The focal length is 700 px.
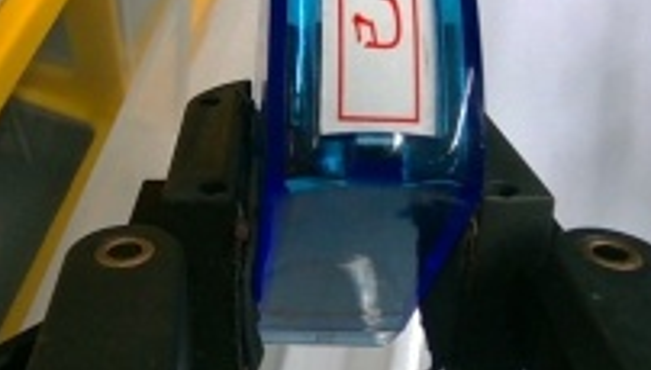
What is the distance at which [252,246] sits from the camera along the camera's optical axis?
8.2 centimetres

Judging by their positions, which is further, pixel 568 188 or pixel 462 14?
pixel 568 188

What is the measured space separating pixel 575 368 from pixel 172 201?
0.04m

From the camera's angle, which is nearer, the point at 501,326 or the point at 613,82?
the point at 501,326

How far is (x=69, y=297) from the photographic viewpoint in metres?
0.07

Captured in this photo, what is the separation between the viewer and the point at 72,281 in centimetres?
6.7

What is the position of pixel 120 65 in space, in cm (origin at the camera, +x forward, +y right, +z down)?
(21.6, -6.6, -3.8)

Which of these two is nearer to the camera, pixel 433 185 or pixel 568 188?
pixel 433 185

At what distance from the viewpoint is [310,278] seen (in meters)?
0.09

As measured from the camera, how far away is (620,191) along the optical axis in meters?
0.29

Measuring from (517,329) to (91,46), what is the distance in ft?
0.56

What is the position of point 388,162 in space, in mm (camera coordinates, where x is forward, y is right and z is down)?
(69, 6, -2)

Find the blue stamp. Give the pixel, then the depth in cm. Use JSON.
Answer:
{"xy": [369, 72], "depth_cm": 6.9}

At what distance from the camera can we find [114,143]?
156 millimetres

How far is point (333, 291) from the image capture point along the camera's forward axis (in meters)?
0.09

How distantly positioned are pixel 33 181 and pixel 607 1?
0.27 m

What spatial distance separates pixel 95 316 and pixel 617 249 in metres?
0.05

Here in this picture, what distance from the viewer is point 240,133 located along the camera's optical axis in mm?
94
